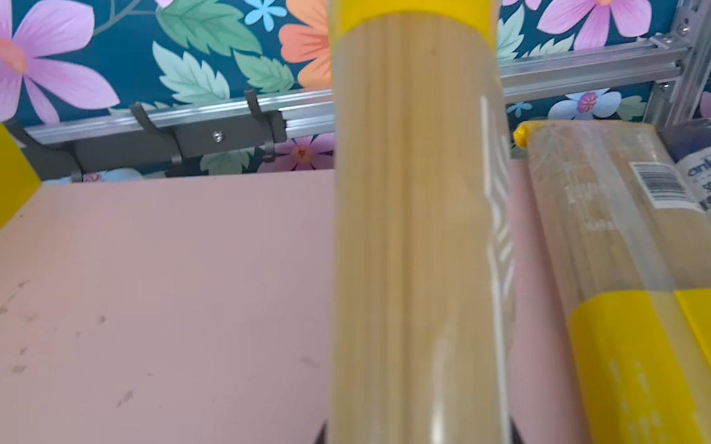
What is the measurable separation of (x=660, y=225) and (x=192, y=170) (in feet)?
1.242

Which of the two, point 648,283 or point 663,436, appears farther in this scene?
point 648,283

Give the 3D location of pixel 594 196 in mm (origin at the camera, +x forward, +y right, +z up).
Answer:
(201, 120, 12)

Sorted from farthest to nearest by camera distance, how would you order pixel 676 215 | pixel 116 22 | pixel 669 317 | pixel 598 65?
pixel 598 65, pixel 116 22, pixel 676 215, pixel 669 317

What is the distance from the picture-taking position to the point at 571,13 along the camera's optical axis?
367 mm

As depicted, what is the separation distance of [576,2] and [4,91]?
485mm

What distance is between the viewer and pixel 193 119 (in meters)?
0.361

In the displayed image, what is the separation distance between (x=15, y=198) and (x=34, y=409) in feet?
0.456

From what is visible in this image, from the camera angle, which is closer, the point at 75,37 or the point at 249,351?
the point at 249,351

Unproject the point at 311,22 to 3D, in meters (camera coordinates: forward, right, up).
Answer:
(0.349, -0.035, 0.158)

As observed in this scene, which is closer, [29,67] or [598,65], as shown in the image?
[29,67]

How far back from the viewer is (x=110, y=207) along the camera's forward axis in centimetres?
28.0

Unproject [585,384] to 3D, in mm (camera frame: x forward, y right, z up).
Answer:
(159, 87, -56)

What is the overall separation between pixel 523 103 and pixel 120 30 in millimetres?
368

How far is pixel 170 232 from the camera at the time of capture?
0.260 meters

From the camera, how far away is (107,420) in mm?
192

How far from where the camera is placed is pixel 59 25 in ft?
1.088

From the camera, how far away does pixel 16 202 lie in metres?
0.285

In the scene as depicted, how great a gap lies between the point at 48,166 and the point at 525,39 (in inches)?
16.32

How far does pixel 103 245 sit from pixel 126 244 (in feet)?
0.039

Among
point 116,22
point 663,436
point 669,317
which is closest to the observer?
point 663,436

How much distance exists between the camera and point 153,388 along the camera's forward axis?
0.198m

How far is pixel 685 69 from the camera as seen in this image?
0.386 m
